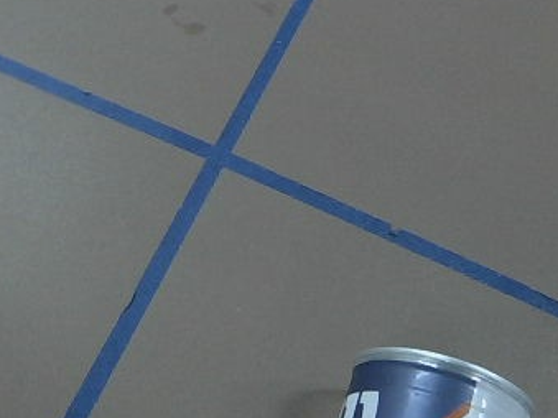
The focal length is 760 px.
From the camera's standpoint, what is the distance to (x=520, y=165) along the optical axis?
449 mm

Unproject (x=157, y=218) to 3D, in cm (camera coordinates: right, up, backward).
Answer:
(-6.4, -0.5, -39.8)

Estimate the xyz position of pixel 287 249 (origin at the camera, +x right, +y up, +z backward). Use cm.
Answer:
(0.4, -2.1, -40.2)

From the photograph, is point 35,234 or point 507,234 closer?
point 35,234

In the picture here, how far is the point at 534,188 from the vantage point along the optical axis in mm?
444

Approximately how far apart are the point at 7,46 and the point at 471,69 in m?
0.276

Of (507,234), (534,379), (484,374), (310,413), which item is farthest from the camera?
(507,234)

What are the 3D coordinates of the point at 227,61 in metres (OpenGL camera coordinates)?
(-0.030, 0.087, -0.451)

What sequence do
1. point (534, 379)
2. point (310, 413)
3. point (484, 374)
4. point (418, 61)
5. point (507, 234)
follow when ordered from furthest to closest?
1. point (418, 61)
2. point (507, 234)
3. point (534, 379)
4. point (310, 413)
5. point (484, 374)

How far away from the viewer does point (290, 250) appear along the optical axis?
0.402 m

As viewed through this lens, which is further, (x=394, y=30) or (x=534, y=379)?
(x=394, y=30)

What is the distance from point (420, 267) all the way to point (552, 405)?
93 mm

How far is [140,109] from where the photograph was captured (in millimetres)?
427

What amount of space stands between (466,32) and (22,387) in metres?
0.337

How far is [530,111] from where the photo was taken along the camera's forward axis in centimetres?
46.8

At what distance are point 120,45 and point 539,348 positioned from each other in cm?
28.4

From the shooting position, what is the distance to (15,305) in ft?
1.196

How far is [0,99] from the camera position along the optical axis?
415mm

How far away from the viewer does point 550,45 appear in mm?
495

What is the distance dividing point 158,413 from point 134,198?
0.115m

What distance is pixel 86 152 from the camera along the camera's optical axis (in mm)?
409

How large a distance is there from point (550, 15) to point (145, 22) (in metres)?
0.258
